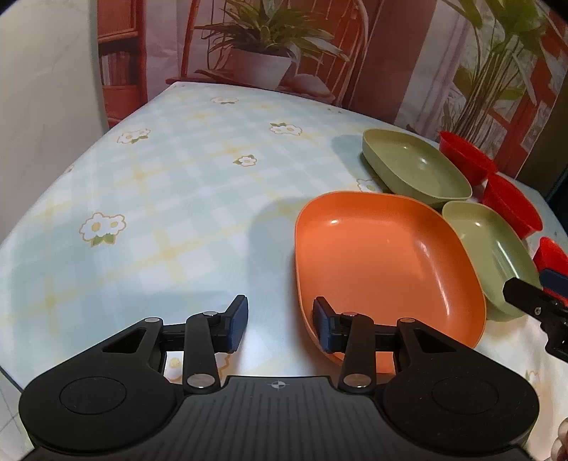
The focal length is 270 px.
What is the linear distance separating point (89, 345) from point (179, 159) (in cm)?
21.2

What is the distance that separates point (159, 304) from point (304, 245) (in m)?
0.116

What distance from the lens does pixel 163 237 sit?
0.201 m

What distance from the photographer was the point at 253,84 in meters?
0.543

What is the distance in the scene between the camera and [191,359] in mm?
70

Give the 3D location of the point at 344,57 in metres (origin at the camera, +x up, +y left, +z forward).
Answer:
(0.391, -0.140, 0.460)

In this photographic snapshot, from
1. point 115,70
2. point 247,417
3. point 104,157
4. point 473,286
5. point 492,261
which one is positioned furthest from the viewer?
point 115,70

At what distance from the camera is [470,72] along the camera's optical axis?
1.247ft

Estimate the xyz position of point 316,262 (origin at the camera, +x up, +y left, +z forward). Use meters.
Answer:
(-0.017, -0.028, 0.199)

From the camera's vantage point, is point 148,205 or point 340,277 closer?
point 340,277

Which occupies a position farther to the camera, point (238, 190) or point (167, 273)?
point (238, 190)

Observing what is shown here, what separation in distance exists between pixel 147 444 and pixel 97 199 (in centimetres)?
25.1

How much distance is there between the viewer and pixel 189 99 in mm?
394

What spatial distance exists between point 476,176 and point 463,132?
28.5 cm

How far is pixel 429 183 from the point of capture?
0.320 metres

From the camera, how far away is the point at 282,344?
0.530 feet

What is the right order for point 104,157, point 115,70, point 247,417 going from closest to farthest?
point 247,417 → point 104,157 → point 115,70

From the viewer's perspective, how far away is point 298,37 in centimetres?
44.5

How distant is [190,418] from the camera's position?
0.046m

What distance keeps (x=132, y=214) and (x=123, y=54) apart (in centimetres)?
65.4

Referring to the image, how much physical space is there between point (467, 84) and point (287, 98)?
1.366 ft

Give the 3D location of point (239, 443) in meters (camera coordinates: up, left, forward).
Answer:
(-0.040, 0.008, 0.041)
